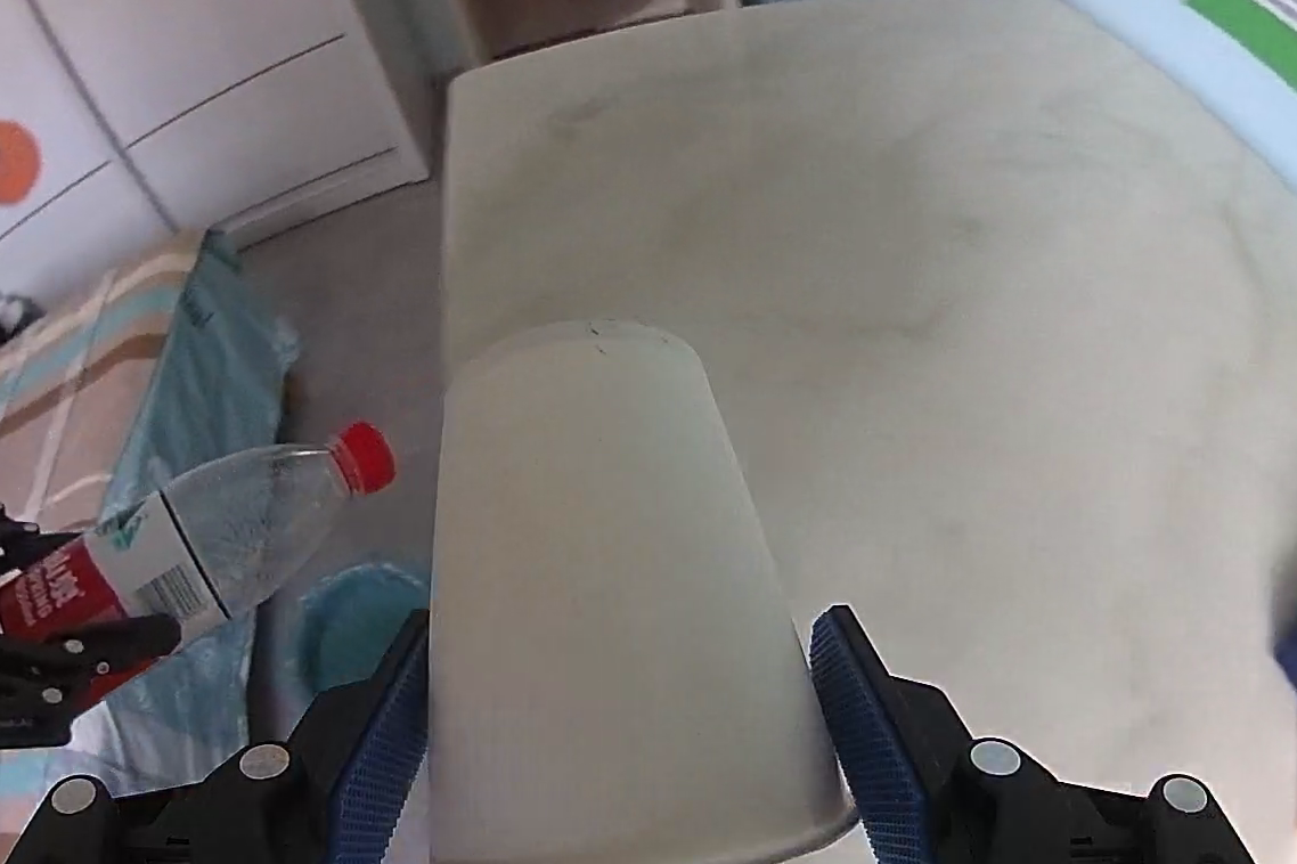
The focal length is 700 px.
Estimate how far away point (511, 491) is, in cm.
11.2
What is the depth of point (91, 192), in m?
1.578
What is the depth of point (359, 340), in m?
1.507
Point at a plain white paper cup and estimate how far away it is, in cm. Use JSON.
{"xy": [629, 732], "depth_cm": 8.4}
